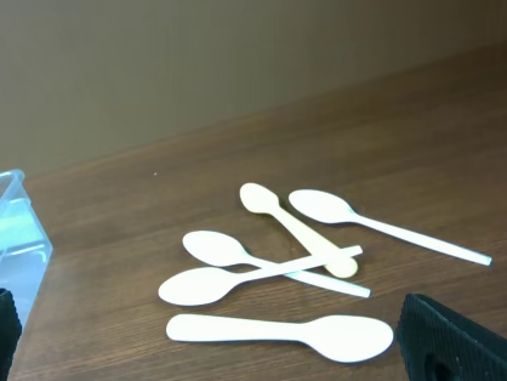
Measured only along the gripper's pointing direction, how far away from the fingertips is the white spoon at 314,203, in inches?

10.7

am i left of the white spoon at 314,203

Yep.

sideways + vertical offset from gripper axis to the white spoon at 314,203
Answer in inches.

right by 4.1 and down by 5.0

